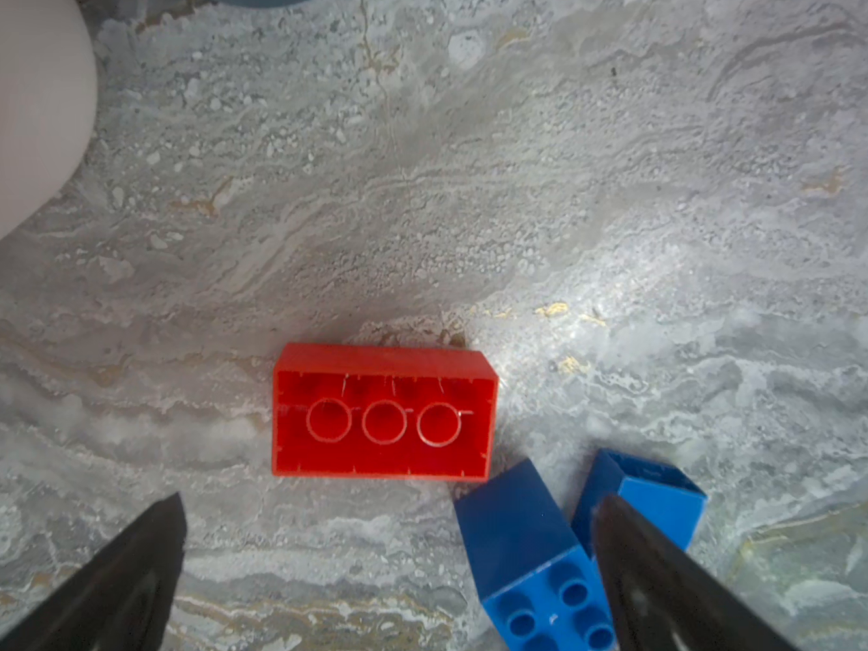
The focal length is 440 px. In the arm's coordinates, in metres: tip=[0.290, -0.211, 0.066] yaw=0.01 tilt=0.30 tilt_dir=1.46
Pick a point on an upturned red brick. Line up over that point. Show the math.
Upturned red brick: at (384, 421)
Spot straight below the gripper: (380, 434)
Error right in the image ≈ 0.001 m
Error up in the image ≈ 0.003 m
Image right, in the arm's axes = (cos(yaw), sin(yaw)) = (cos(0.01), sin(0.01)) = (1.000, 0.010)
Image up, in the arm's axes = (-sin(yaw), cos(yaw)) = (-0.010, 1.000)
Move = error right * image right + error up * image up = 0.001 * (1.000, 0.010) + 0.003 * (-0.010, 1.000) = (0.001, 0.003) m
Goal = tip + move = (0.290, -0.211) + (0.001, 0.003) = (0.291, -0.208) m
Distance to move = sqrt(0.001^2 + 0.003^2) = 0.003 m
Lined up before the move (within 0.02 m)? 0.003 < 0.02, so yes
